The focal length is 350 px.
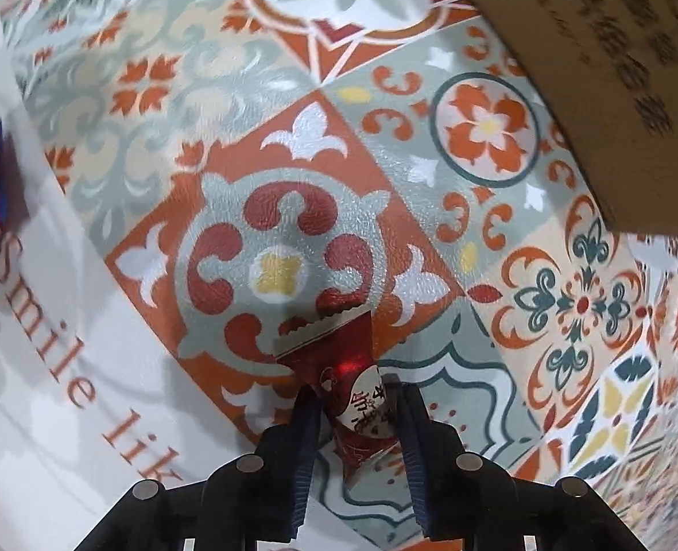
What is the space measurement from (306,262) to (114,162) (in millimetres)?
84

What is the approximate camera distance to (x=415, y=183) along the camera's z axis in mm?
123

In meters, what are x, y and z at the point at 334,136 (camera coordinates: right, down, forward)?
(-0.002, -0.049, 0.119)

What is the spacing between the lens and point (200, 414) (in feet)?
0.40

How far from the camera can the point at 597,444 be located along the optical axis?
0.15 meters

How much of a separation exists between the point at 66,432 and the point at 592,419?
0.890 ft

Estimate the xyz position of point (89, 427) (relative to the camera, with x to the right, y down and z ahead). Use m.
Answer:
(-0.109, 0.062, 0.115)

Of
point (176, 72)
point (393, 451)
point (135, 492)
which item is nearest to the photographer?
point (135, 492)

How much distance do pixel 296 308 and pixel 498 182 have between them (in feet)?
0.30

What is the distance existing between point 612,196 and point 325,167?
0.414ft

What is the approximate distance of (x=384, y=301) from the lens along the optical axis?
126 millimetres

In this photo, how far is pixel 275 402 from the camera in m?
0.12

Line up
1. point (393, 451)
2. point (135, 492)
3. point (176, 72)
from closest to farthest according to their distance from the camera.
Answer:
point (135, 492)
point (176, 72)
point (393, 451)

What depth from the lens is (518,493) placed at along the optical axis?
0.06 metres

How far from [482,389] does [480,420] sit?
16 mm

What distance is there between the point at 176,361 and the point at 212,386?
0.054ft

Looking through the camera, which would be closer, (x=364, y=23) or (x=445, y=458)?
(x=445, y=458)

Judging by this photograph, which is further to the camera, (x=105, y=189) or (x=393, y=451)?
(x=393, y=451)

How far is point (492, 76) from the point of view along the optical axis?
0.407 ft

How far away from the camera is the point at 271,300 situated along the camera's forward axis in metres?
0.12

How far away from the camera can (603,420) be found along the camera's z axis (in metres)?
0.15

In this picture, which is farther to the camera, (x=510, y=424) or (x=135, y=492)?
(x=510, y=424)

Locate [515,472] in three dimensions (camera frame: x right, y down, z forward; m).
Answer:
(0.090, 0.099, 0.144)
